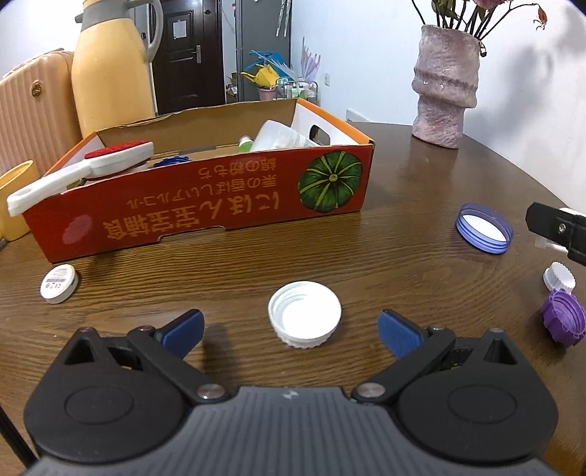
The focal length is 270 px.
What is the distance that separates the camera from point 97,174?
8.41 inches

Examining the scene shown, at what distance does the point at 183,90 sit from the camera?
12.243 feet

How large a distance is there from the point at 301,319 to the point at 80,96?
457 millimetres

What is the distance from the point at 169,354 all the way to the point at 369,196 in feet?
0.856

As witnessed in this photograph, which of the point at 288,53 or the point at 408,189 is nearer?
the point at 408,189

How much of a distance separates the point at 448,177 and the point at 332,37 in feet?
5.130

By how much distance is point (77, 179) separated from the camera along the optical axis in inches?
7.40

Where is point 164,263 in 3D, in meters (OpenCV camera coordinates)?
(-0.102, 0.015, 0.203)

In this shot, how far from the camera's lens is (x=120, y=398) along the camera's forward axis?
0.158 feet

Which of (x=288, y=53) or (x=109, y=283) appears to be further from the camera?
(x=288, y=53)

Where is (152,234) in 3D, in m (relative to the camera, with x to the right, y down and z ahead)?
(-0.119, -0.008, 0.213)

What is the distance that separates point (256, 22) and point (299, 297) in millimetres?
2997

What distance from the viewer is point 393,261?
20.8 cm

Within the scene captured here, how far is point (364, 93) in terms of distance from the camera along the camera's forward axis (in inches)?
45.48

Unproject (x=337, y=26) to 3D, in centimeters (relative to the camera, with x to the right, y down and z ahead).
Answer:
(27.4, -130.0, 123.3)

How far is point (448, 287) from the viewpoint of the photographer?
186mm

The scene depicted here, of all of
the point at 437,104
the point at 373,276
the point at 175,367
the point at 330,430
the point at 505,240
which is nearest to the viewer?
the point at 330,430

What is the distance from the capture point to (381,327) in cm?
13.1

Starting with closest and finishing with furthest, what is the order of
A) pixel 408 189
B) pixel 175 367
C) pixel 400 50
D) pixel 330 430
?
pixel 330 430 < pixel 175 367 < pixel 408 189 < pixel 400 50

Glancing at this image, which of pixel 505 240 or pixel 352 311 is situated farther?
pixel 505 240

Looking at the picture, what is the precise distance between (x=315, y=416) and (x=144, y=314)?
156 millimetres

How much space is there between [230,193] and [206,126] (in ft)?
0.736

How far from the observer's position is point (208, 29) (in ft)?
10.407
